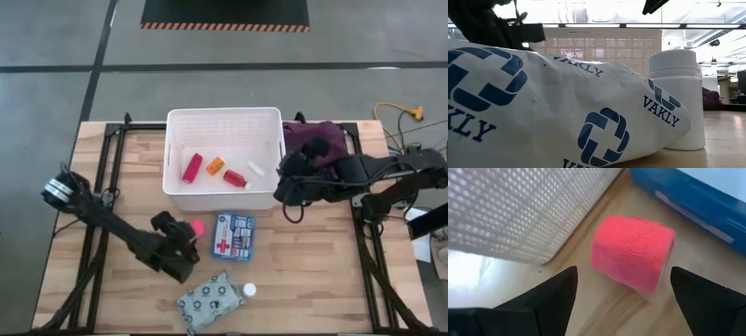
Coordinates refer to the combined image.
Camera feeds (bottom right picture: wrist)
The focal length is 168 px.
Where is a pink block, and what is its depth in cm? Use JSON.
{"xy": [631, 252], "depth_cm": 10.7}
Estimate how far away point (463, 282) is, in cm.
18.3
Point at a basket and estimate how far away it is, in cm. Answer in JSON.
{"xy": [520, 201], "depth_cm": 10.7}
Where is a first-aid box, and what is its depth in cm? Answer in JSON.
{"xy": [711, 196], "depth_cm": 11.4}
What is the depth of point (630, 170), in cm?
15.8
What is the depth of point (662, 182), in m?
0.136
